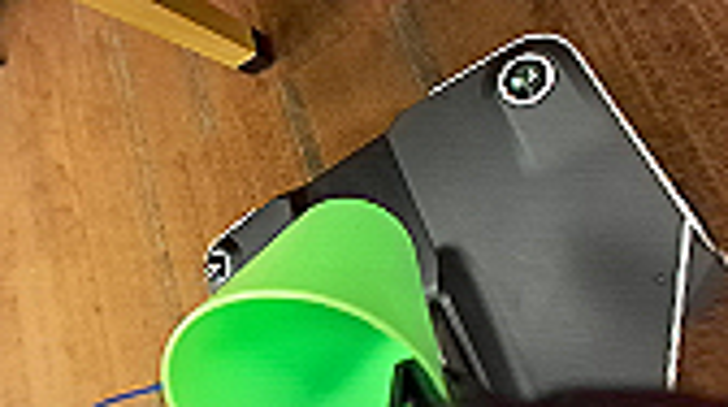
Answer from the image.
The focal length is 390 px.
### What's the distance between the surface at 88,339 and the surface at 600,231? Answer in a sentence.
It's about 168.0 cm.

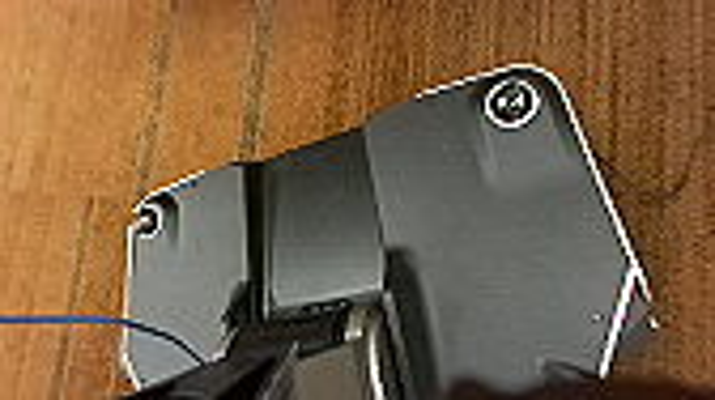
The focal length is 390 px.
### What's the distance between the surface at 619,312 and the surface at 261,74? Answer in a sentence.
It's about 81.7 cm.

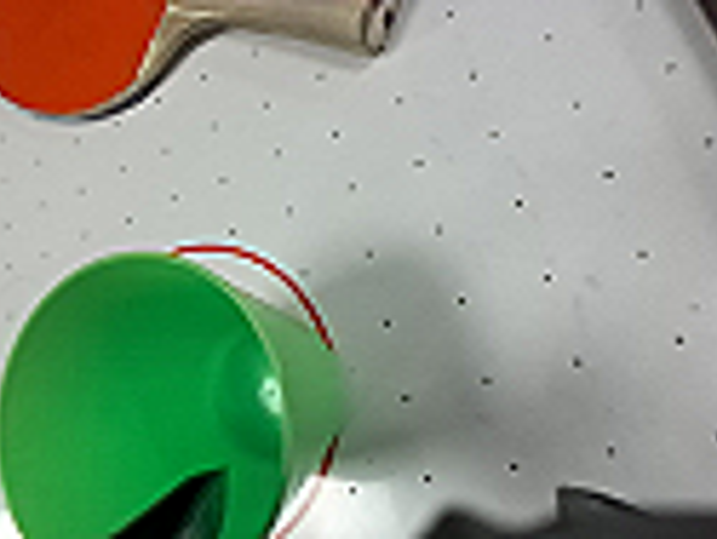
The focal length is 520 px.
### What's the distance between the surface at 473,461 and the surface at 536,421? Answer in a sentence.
It's about 2.2 cm.

